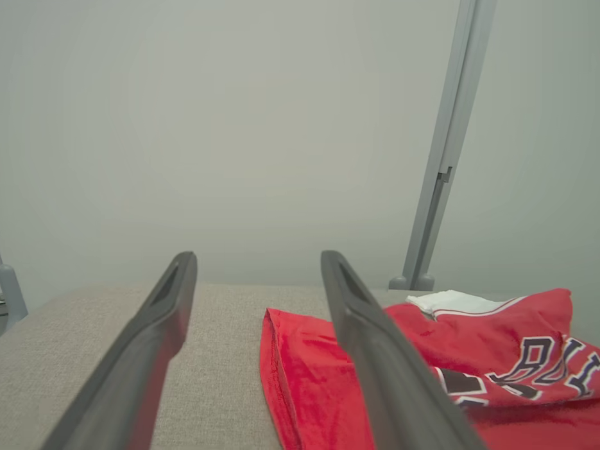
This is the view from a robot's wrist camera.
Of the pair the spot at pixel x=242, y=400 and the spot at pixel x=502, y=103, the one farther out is the spot at pixel x=502, y=103.
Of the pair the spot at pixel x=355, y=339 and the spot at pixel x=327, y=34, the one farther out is the spot at pixel x=327, y=34.
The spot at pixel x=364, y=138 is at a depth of 67.6 centimetres.
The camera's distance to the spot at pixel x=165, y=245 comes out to 70.8 centimetres.
